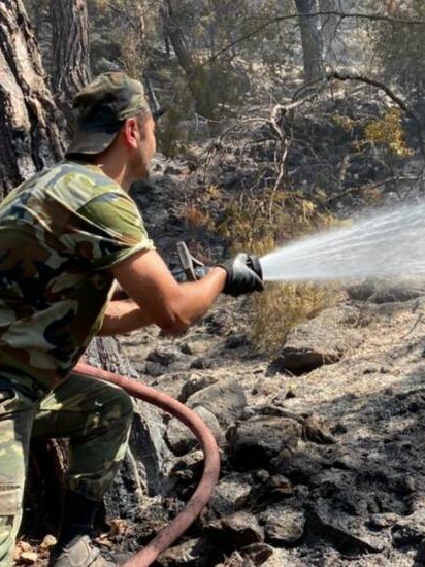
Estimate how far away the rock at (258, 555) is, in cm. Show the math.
Opposite edges: (240, 552), (273, 552)
Actual size ≈ 13.1 cm
Size in the image = 273 − 240 = 33 px
Focal length ≈ 760 px
Distance from the camera = focal length × actual size ÷ size in the image = 760 × 13.1 ÷ 33 = 301.7 cm
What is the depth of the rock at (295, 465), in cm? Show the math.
Opposite edges: (272, 467), (323, 468)
Actual size ≈ 23.4 cm
Size in the image = √((323 − 272)² + (468 − 467)²) = 51 px
Distance from the camera = focal length × actual size ÷ size in the image = 760 × 23.4 ÷ 51 = 348.7 cm
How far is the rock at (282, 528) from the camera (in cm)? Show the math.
Opposite edges: (259, 520), (306, 520)
Actual size ≈ 19.3 cm
Size in the image = 306 − 259 = 47 px
Distance from the camera = focal length × actual size ÷ size in the image = 760 × 19.3 ÷ 47 = 312.1 cm
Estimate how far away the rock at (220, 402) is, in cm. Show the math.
Opposite edges: (196, 391), (241, 416)
Actual size ≈ 30.9 cm
Size in the image = √((241 − 196)² + (416 − 391)²) = 51 px
Distance from the camera = focal length × actual size ÷ size in the image = 760 × 30.9 ÷ 51 = 460.5 cm
